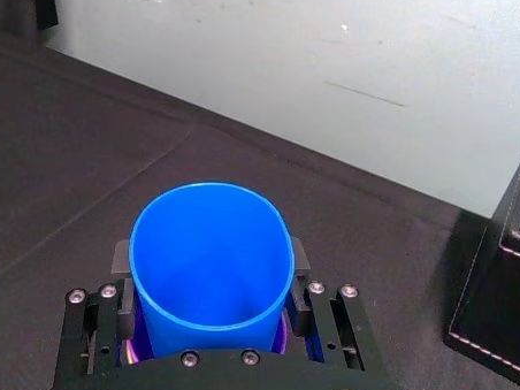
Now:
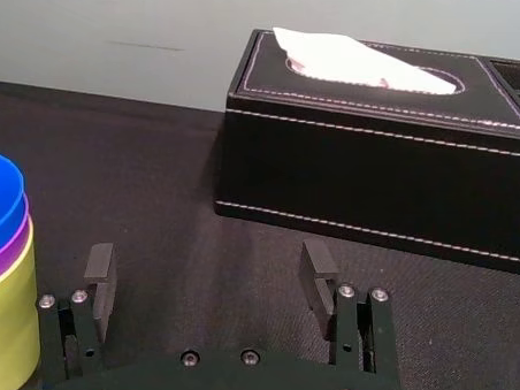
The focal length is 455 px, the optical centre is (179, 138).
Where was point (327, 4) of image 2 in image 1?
out of view
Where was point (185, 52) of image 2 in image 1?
[409, 108]
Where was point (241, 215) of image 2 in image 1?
[476, 357]
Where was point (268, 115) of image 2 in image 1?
out of view
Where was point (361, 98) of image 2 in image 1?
out of view
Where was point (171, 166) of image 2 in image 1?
[394, 262]
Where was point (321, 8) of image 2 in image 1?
out of view
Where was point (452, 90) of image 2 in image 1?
out of view
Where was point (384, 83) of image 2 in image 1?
out of view
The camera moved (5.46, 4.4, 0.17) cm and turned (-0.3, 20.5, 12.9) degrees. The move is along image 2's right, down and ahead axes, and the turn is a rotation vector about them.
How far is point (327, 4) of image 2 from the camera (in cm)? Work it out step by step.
Match in image 1: out of view, so can't triangulate
Depth ≈ 61.3 cm
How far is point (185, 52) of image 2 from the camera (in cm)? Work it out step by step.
Match in image 1: (409, 108)
Lens distortion: small
Corrected for the turn = (409, 108) rotated by (0.3, -20.5, -12.9) degrees = (220, 80)
Disparity in x = 220 − 185 = 35 px
Pixels from centre = 220 − 179 = 41 px
Depth = (focal length × move right − pixels from centre × move ahead) / disparity = (455 × 5.46 − 41 × 0.17) / 35 = (2484.3 − 6.97) / 35 = 2477.33 / 35 = 70.8 cm
